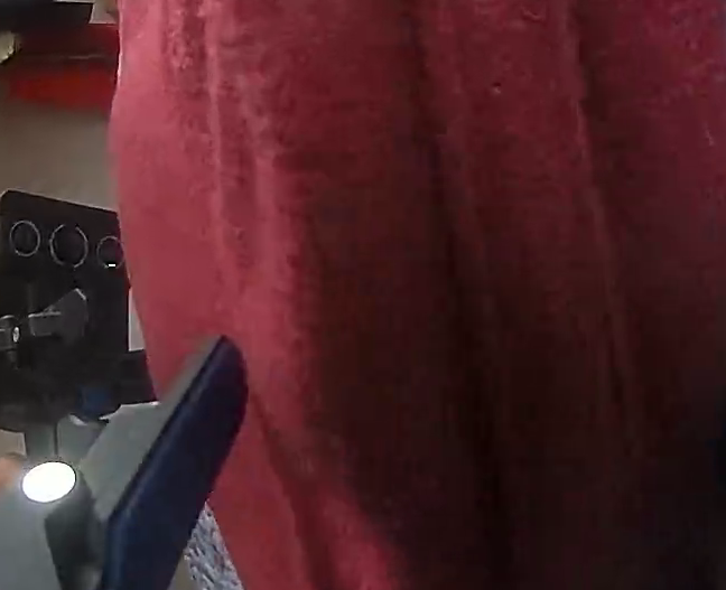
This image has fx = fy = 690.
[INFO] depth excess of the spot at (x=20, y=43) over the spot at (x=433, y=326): 1828 mm.
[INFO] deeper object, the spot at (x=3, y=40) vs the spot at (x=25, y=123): The spot at (x=25, y=123).
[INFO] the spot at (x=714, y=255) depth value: 99 mm.
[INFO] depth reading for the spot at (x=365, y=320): 106 mm.
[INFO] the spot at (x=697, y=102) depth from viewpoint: 92 mm.
